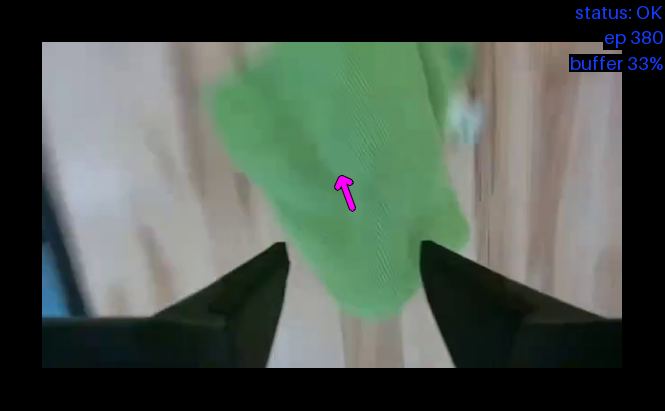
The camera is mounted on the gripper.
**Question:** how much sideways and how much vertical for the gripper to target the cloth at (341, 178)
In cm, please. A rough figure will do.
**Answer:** 1 to the left, then 2 up

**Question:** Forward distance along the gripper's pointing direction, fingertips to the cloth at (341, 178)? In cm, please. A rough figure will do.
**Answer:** 3

